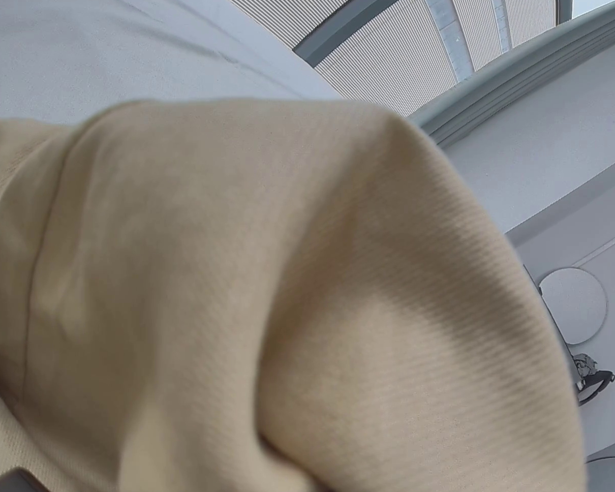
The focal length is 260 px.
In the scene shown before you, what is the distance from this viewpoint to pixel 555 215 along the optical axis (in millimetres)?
1339

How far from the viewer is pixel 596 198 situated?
4.242 ft

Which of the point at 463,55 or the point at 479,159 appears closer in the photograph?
the point at 463,55

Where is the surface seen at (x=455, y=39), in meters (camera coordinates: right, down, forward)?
(0.711, -1.137, 1.045)

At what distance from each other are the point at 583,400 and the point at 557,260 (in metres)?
1.17

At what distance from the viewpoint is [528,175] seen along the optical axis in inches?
49.08

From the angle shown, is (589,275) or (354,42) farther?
(589,275)

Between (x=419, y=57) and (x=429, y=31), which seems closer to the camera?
(x=429, y=31)

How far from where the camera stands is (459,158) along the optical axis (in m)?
1.55

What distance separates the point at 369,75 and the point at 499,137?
3.224 feet

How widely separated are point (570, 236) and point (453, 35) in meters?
1.77

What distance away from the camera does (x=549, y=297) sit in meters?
1.52

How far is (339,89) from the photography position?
1.26 meters

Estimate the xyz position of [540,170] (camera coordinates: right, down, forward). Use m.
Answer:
(1.416, -0.513, 1.195)

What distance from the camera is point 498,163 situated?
1.38 metres

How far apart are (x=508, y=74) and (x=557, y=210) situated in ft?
3.22

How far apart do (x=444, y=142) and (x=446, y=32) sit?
731mm

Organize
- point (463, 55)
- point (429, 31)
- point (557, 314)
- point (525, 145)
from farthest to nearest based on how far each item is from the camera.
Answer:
point (557, 314) > point (525, 145) > point (463, 55) > point (429, 31)

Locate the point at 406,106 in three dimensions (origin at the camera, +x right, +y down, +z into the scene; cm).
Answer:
(56.0, -86.1, 141.9)

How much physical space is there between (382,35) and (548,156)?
124.5cm

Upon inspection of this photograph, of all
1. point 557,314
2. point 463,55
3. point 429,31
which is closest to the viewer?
point 429,31

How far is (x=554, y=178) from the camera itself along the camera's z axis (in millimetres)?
1135

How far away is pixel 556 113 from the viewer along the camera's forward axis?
1125mm
